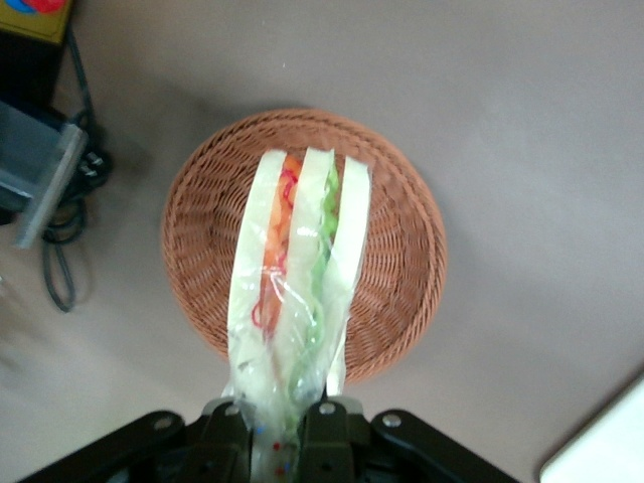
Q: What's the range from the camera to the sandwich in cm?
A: 13.5 cm
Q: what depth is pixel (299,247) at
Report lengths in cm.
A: 14.1 cm
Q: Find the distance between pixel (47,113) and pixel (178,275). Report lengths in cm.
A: 24.1 cm
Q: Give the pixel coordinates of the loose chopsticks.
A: not in the image
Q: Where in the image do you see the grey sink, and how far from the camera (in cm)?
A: not in view
